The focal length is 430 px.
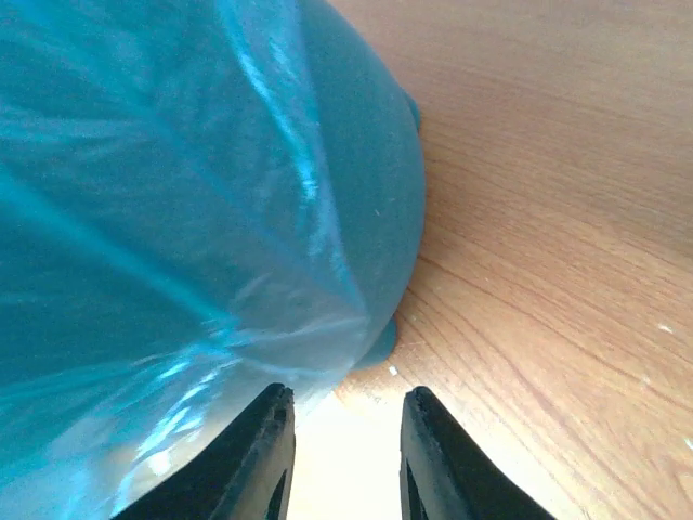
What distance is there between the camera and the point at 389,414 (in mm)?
210

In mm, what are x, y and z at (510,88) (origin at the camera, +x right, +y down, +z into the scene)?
(74, -77, 190)

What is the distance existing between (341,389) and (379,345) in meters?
0.047

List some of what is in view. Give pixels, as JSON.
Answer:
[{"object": "bare bin wall", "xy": [384, 184]}]

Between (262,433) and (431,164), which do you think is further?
(431,164)

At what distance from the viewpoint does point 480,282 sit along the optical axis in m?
0.188

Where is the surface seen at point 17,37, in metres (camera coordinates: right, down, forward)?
(-0.052, -0.035, 0.066)

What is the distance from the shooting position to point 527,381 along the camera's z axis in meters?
0.169

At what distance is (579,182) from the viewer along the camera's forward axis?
166 mm

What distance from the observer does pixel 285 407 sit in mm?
77

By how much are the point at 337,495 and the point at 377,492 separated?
0.092 feet

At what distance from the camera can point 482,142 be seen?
0.196 meters

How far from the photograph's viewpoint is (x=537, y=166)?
0.583ft

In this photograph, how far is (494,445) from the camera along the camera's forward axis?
174mm

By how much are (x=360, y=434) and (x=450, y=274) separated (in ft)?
0.316

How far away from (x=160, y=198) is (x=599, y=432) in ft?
0.533

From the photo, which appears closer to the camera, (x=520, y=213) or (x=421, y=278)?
(x=520, y=213)

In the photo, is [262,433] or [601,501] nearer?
[262,433]
